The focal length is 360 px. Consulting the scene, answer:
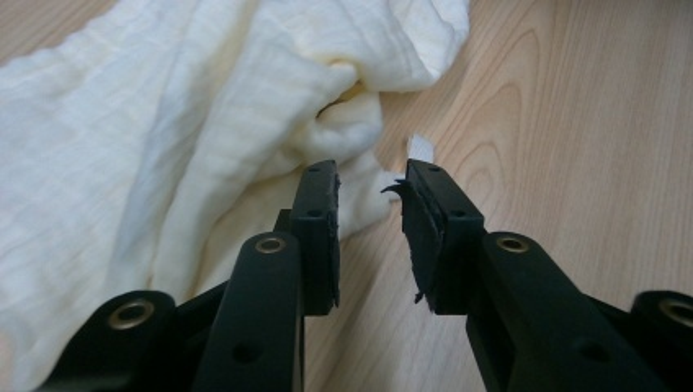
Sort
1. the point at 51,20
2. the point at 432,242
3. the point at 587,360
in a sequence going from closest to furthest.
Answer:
1. the point at 587,360
2. the point at 432,242
3. the point at 51,20

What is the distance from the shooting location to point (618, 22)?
191 mm

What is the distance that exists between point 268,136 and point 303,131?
0.038 ft

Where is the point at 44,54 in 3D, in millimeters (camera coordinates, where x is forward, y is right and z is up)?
(139, -119, 56)

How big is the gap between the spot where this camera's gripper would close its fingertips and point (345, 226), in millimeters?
20

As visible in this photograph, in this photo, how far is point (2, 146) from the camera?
0.403 ft

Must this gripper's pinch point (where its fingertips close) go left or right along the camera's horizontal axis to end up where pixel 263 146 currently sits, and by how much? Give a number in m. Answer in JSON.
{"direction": "left", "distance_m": 0.036}

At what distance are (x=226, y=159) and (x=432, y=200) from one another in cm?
6.6

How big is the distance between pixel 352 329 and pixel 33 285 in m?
0.099

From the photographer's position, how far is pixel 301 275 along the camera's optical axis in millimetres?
69

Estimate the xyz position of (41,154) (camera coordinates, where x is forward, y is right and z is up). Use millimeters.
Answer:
(124, -107, 15)

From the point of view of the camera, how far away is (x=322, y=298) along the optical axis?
76 millimetres

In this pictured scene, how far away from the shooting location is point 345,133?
0.376 feet

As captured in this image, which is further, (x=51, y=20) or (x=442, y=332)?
(x=51, y=20)

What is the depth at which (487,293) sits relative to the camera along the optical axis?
7.0 cm

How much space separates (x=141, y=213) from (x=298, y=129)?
57 millimetres

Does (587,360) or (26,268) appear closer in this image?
(587,360)

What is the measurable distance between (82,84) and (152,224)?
71 mm

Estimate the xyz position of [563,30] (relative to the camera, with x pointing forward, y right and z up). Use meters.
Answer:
(0.182, 0.112, 0.086)

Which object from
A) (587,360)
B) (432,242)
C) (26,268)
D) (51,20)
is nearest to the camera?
(587,360)

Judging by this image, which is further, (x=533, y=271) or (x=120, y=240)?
(x=120, y=240)

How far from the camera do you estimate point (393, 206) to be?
5.20 inches

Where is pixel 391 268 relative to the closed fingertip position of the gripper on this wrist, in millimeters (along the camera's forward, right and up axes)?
(12, 6, -23)

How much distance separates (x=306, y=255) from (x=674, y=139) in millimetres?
186

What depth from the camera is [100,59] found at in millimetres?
142

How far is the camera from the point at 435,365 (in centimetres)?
11.3

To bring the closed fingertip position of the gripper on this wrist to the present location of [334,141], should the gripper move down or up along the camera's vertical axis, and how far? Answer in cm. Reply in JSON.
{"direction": "up", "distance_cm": 1.9}
